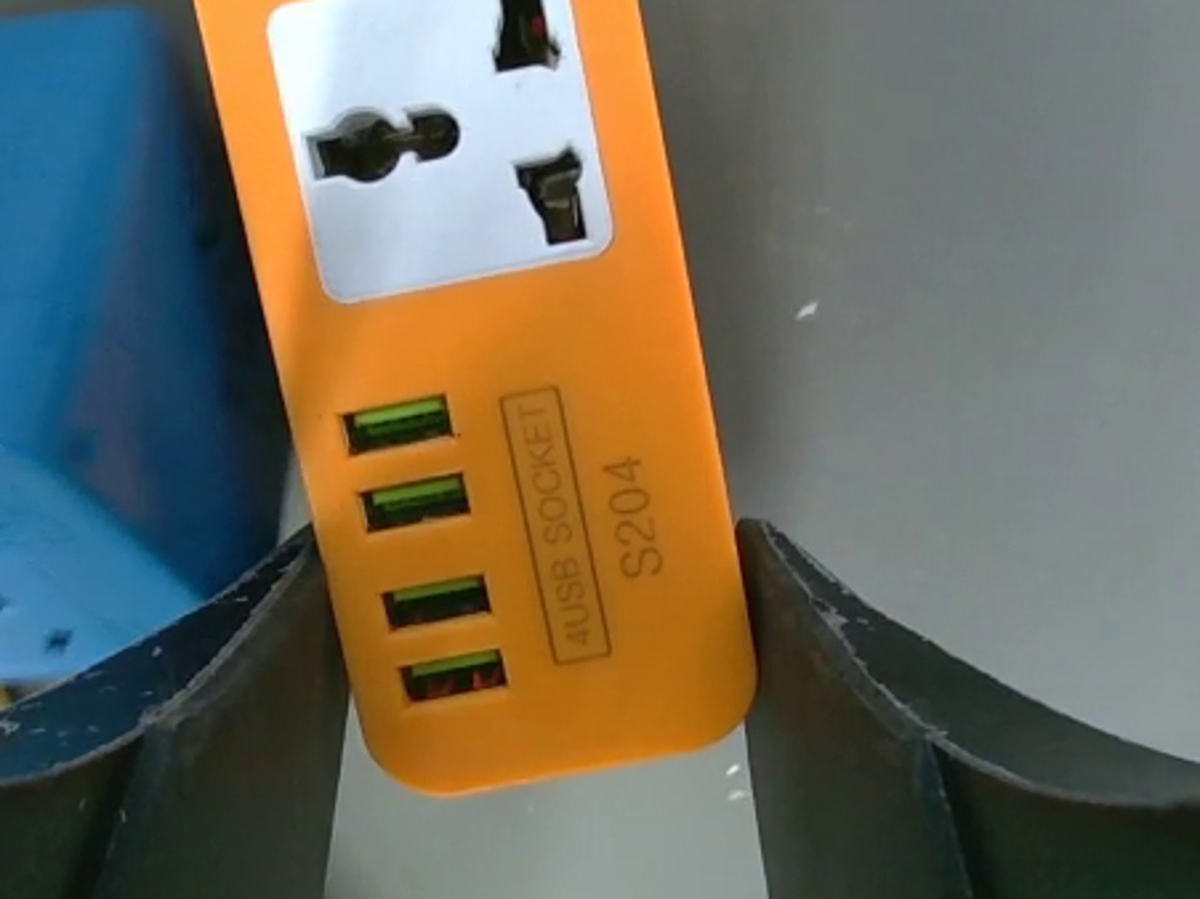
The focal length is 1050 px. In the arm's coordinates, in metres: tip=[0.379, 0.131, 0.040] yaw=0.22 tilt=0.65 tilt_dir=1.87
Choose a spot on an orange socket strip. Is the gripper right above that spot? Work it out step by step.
Orange socket strip: at (421, 19)
Where the gripper would land: (551, 541)
Offset right in the picture ≈ -0.013 m
Offset up in the picture ≈ 0.069 m
Picture right, in the arm's axes = (cos(yaw), sin(yaw)) = (cos(0.22), sin(0.22)) = (0.976, 0.218)
Picture up, in the arm's axes = (-sin(yaw), cos(yaw)) = (-0.218, 0.976)
Move = offset right · picture right + offset up · picture up = -0.013 · (0.976, 0.218) + 0.069 · (-0.218, 0.976) = (-0.028, 0.065) m
New position = tip + move = (0.379, 0.131) + (-0.028, 0.065) = (0.351, 0.196) m
Length of the move = √((-0.028)² + 0.065²) = 0.071 m
Lined up (within 0.02 m)? 0.071 ≥ 0.02, so no
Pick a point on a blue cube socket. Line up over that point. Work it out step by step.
Blue cube socket: at (6, 445)
Where the gripper would land: (551, 541)
Offset right in the picture ≈ -0.044 m
Offset up in the picture ≈ 0.028 m
Picture right, in the arm's axes = (cos(yaw), sin(yaw)) = (cos(0.22), sin(0.22)) = (0.976, 0.218)
Picture up, in the arm's axes = (-sin(yaw), cos(yaw)) = (-0.218, 0.976)
Move = offset right · picture right + offset up · picture up = -0.044 · (0.976, 0.218) + 0.028 · (-0.218, 0.976) = (-0.049, 0.018) m
New position = tip + move = (0.379, 0.131) + (-0.049, 0.018) = (0.330, 0.149) m
Length of the move = √((-0.049)² + 0.018²) = 0.052 m
Lined up before moving (within 0.02 m)? 0.052 ≥ 0.02, so no
